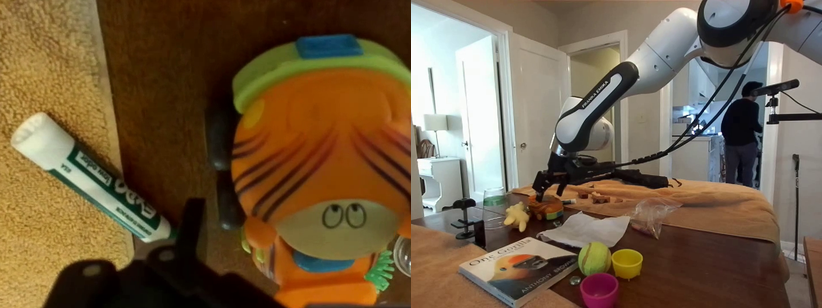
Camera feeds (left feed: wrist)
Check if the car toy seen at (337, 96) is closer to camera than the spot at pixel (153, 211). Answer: yes
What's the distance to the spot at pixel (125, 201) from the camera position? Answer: approximately 20.5 cm
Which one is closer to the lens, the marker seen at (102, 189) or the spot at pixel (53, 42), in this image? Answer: the spot at pixel (53, 42)
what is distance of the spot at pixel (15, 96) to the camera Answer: approximately 17.9 cm
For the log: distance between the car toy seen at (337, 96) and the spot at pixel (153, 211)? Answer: approximately 12.2 cm
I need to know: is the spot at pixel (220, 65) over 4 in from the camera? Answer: yes
